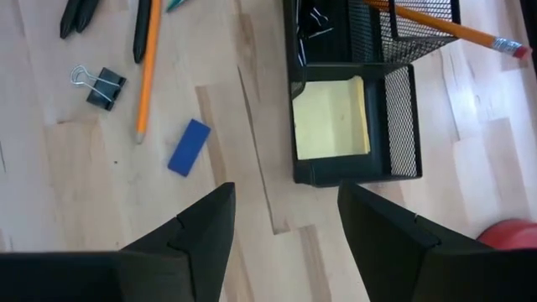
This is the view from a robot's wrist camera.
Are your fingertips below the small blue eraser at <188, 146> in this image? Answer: yes
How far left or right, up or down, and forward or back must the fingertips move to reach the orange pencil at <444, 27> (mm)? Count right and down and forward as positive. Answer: 117, -70, 119
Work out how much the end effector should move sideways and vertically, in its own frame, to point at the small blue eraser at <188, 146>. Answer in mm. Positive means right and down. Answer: -82, 27
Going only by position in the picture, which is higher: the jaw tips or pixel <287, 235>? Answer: the jaw tips
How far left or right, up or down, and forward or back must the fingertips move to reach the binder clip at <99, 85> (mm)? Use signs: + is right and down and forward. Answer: -155, -26, 142
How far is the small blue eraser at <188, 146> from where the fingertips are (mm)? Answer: 161
